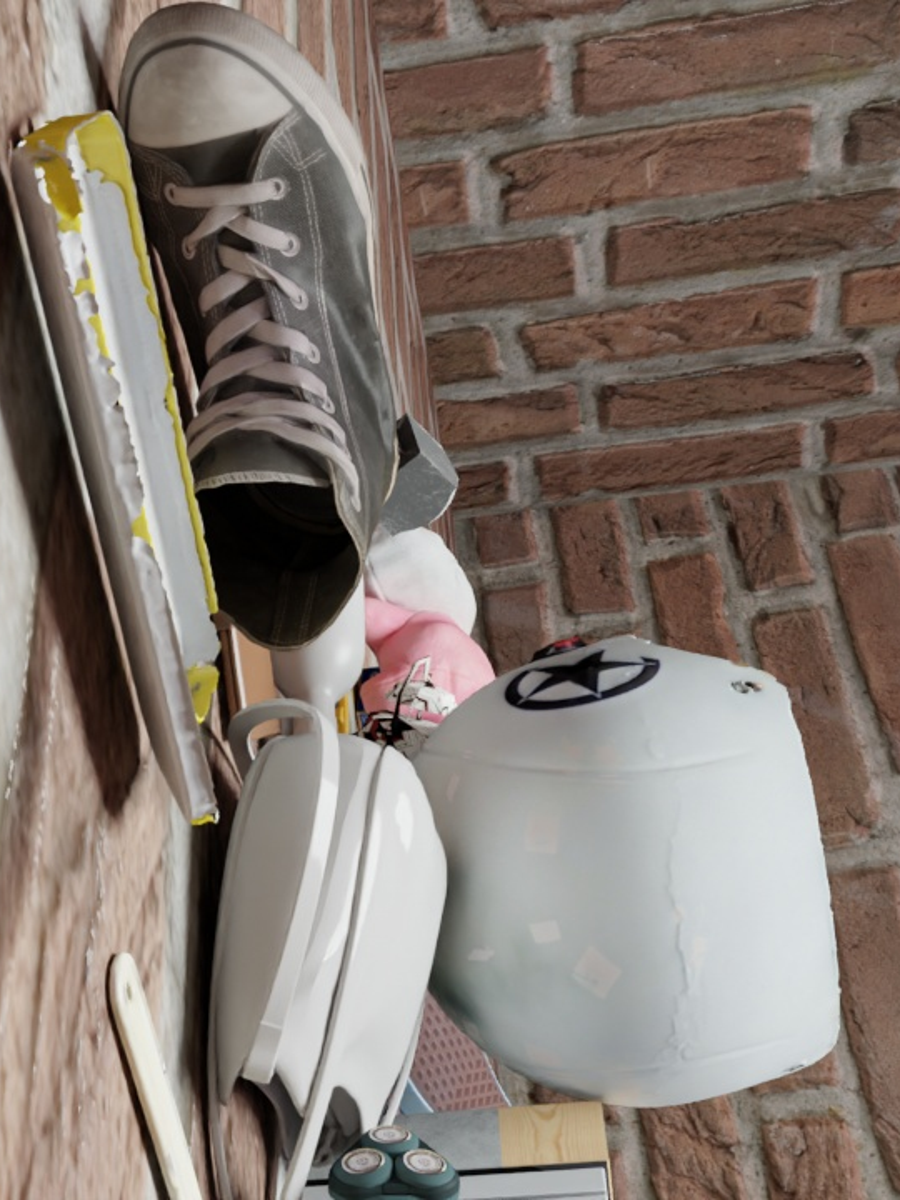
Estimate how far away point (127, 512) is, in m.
0.463
